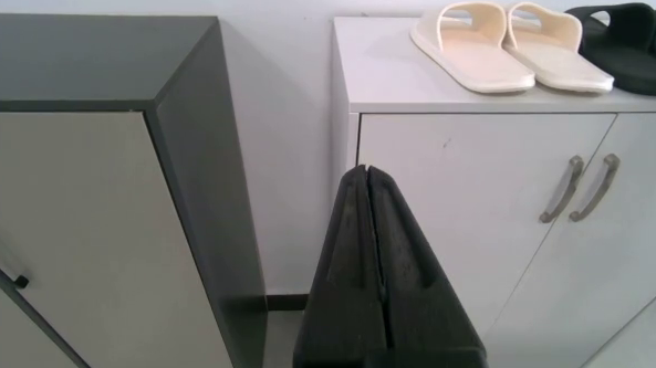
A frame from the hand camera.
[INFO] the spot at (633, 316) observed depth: 56 cm
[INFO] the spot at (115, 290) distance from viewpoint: 42 cm
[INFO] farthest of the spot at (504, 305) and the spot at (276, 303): the spot at (276, 303)
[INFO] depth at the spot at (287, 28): 48 cm
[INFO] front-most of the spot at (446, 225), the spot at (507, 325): the spot at (446, 225)
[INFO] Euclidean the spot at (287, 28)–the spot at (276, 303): 61 cm
